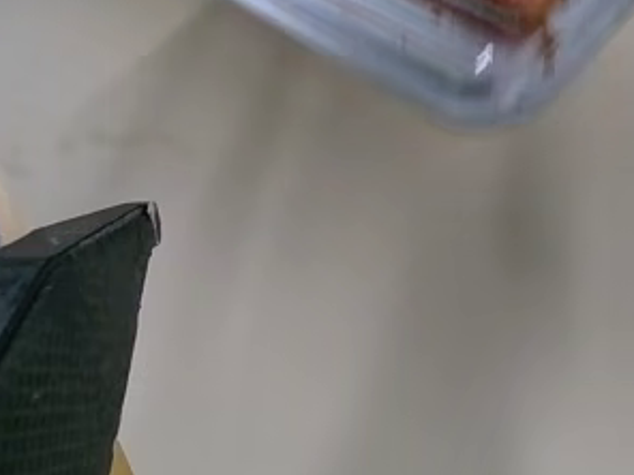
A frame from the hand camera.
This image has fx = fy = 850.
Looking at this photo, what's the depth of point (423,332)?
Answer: The camera sees point (423,332) at a depth of 8.6 in.
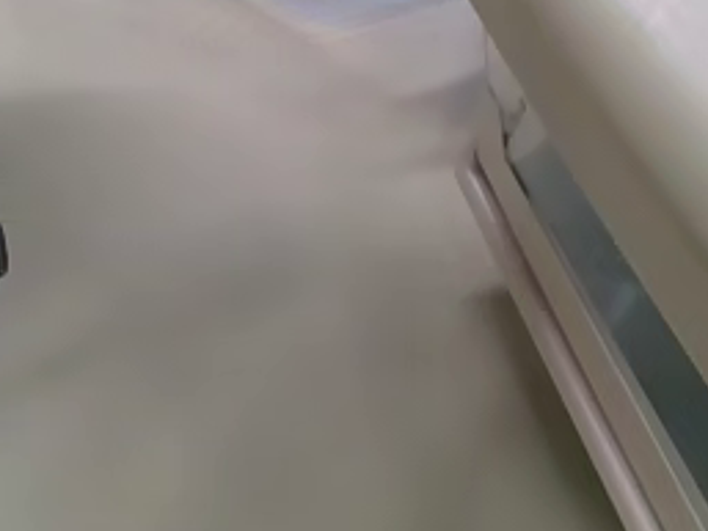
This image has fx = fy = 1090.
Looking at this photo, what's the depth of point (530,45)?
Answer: The camera sees point (530,45) at a depth of 4.5 in.
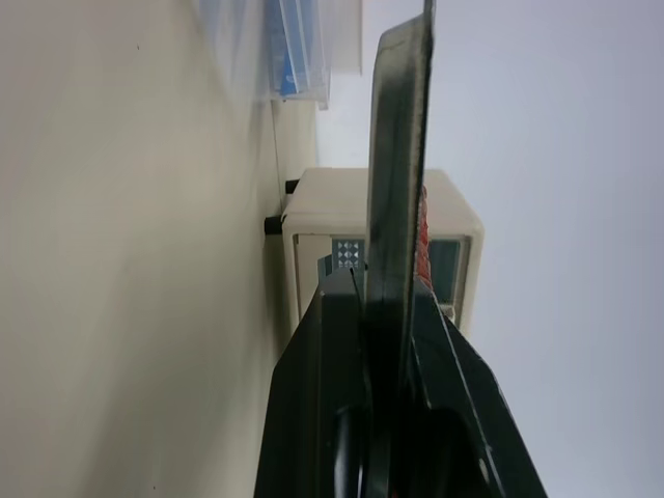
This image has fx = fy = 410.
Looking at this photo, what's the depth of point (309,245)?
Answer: The camera sees point (309,245) at a depth of 9.5 in.
